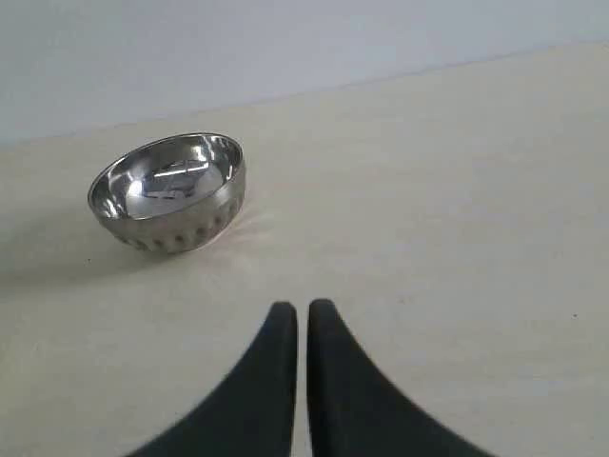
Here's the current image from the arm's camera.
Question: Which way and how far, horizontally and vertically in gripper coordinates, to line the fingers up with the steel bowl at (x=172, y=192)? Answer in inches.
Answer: left by 4.9; down by 2.9

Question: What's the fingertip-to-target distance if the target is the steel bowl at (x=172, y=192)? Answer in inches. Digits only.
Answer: 14.6

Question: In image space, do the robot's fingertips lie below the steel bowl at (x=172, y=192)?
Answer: yes

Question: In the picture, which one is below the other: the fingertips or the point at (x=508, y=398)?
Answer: the point at (x=508, y=398)

